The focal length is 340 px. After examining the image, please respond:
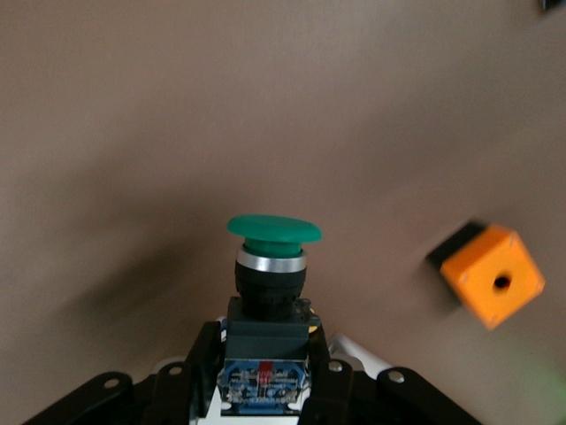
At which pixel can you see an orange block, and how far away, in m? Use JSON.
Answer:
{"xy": [493, 277], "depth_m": 0.346}

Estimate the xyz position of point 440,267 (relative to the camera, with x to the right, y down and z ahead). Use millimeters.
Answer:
(174, 60, 380)

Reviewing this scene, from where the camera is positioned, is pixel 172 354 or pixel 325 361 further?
pixel 172 354

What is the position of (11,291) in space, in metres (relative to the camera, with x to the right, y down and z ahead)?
(-0.273, 0.078, 0.339)

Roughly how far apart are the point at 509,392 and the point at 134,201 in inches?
21.43

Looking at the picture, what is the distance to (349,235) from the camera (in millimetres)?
378

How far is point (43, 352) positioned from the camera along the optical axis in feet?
1.18

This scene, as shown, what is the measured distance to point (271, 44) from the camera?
12.63 inches

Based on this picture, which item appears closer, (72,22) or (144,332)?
(72,22)

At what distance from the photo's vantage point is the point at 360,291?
39.7 centimetres

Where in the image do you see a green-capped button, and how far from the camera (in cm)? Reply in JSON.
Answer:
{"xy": [270, 292], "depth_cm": 12.7}

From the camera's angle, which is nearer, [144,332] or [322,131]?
[322,131]

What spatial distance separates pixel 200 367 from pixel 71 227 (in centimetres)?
28.0

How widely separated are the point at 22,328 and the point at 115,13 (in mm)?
322

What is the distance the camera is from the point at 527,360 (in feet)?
1.51

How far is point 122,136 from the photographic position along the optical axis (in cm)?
32.0

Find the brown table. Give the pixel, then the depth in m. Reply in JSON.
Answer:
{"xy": [220, 106], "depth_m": 0.327}

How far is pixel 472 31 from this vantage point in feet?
1.13

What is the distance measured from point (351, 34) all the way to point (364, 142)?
0.340 ft

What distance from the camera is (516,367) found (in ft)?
1.51
